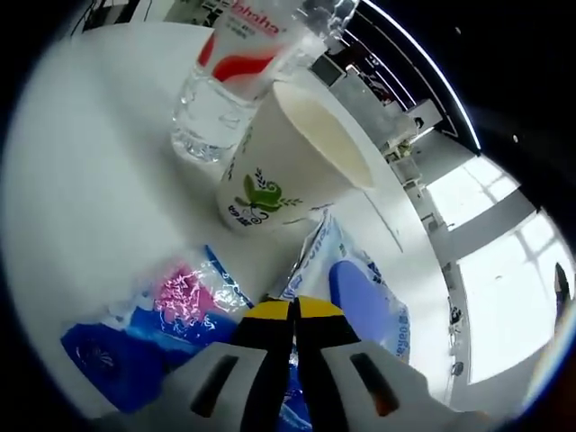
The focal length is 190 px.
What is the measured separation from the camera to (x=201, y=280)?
0.298 feet

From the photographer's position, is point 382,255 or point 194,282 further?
point 382,255

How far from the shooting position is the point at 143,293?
0.214 ft

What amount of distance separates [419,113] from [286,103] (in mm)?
5871

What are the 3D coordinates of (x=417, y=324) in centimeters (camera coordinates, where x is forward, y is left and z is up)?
(27.9, -25.3, -22.9)

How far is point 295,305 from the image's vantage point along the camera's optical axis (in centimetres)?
9.9

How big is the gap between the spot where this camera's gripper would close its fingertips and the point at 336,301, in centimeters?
4.6

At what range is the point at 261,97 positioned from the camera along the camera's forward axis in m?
0.08

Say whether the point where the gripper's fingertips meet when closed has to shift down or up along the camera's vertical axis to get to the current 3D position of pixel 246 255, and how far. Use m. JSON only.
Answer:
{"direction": "up", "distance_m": 0.023}

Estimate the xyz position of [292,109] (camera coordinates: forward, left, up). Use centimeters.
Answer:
(7.1, 0.1, 4.4)

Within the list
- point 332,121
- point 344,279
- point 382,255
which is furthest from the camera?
point 382,255

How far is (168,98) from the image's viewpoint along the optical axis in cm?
12.3

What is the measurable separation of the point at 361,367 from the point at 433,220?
3.07 meters

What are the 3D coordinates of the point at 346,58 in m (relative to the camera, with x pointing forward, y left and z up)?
(2.333, -0.896, 2.646)

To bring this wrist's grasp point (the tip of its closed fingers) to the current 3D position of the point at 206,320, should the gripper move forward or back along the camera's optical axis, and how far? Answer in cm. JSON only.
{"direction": "back", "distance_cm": 4.3}

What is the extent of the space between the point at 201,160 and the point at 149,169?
0.04 metres

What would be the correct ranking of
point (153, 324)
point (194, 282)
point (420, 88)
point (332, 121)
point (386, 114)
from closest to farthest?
1. point (153, 324)
2. point (194, 282)
3. point (332, 121)
4. point (386, 114)
5. point (420, 88)

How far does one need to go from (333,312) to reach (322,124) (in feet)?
0.34

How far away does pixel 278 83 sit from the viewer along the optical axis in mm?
74

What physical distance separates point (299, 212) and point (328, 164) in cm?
3.6

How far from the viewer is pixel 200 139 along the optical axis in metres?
0.11

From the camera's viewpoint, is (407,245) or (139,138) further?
(407,245)

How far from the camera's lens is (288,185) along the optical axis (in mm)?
80

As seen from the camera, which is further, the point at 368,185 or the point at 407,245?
the point at 407,245

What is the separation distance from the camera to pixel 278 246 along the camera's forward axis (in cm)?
14.2

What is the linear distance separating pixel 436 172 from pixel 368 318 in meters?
4.86

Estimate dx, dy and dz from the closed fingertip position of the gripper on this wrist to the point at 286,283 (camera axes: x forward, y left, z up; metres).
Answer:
(0.003, 0.003, 0.001)
